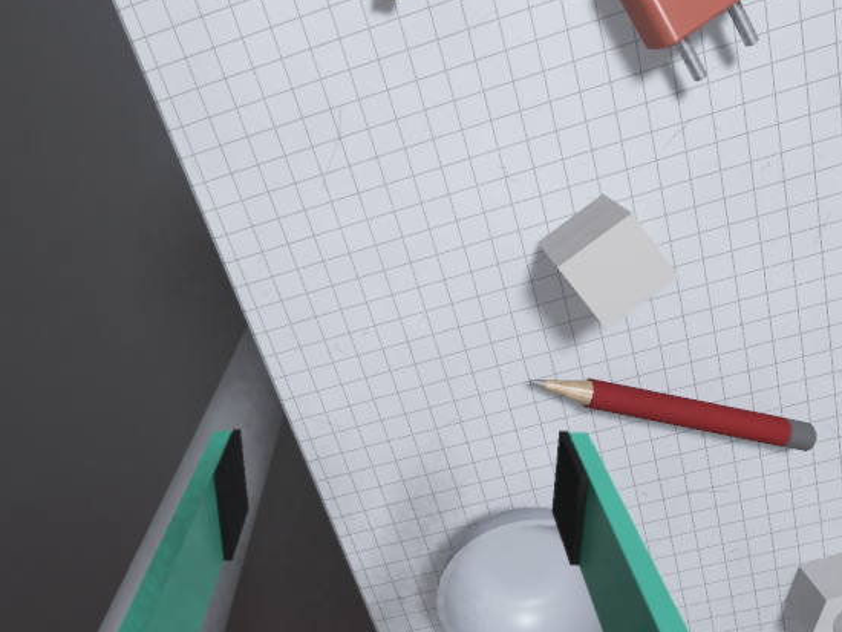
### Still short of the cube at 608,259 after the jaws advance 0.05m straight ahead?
Yes.

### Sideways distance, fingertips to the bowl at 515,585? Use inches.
right by 2.3

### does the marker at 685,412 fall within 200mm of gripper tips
Yes.

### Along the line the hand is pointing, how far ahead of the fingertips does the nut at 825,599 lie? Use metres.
0.098

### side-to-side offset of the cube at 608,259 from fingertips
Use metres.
right by 0.073

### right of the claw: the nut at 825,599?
Yes.

